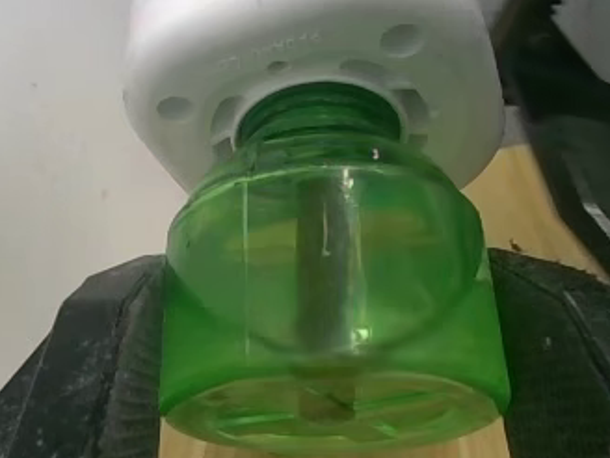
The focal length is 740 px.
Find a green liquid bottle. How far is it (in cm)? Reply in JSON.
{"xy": [331, 324], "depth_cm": 8.0}
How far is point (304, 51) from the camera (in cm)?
9.3
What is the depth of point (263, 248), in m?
0.086
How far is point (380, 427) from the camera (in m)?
0.094
